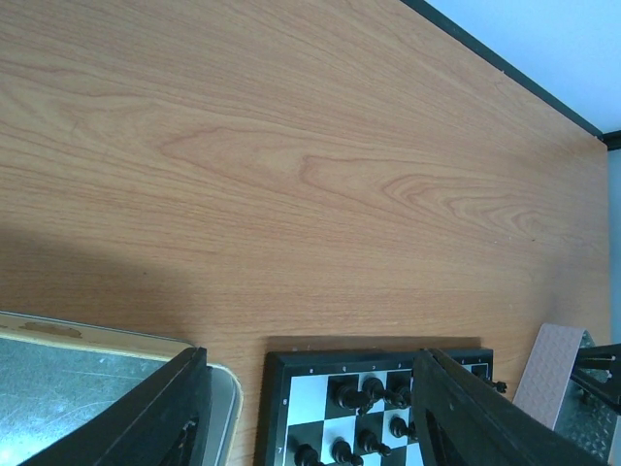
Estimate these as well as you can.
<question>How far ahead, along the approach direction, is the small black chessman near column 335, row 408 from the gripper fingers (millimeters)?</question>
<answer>132</answer>
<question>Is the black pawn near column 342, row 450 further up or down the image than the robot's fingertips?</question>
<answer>down</answer>
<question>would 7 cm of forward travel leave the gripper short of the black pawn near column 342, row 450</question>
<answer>yes</answer>
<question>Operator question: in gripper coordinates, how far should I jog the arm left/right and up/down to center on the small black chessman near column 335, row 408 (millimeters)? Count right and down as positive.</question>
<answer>(+18, +166)</answer>
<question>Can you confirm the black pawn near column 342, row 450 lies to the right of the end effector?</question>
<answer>yes</answer>
